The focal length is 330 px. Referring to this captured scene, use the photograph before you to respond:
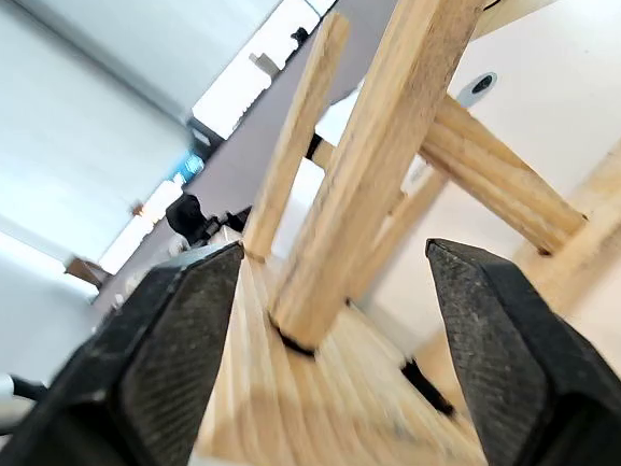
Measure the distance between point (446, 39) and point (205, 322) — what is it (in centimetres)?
11.5

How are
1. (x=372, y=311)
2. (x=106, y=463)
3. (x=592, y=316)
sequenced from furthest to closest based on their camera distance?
(x=372, y=311) > (x=592, y=316) > (x=106, y=463)

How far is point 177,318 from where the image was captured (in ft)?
0.21

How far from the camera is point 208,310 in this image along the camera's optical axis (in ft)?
0.25

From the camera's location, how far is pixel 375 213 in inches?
4.35

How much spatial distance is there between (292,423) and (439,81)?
118mm

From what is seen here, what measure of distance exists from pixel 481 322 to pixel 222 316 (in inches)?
2.41

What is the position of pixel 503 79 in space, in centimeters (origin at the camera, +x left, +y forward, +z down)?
(-20.8, 34.7, -16.6)

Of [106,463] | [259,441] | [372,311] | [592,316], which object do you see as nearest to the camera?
[106,463]

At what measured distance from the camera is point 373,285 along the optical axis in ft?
1.02

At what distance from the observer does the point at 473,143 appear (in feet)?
0.47

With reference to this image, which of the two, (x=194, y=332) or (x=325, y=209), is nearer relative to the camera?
(x=194, y=332)

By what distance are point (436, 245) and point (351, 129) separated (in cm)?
5.2

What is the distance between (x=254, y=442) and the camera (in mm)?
85

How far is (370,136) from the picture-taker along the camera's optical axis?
0.11 m

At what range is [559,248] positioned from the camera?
17.9cm

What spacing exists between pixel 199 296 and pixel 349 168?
2.48 inches

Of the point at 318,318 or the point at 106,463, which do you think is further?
the point at 318,318

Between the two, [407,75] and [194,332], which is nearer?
[194,332]

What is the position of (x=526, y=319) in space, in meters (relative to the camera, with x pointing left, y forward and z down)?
(-0.038, 0.056, 0.015)

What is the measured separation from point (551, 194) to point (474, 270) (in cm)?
13.8

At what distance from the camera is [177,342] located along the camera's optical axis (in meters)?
0.06

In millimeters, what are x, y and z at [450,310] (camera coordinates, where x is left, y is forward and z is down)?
(-36, 83, 20)
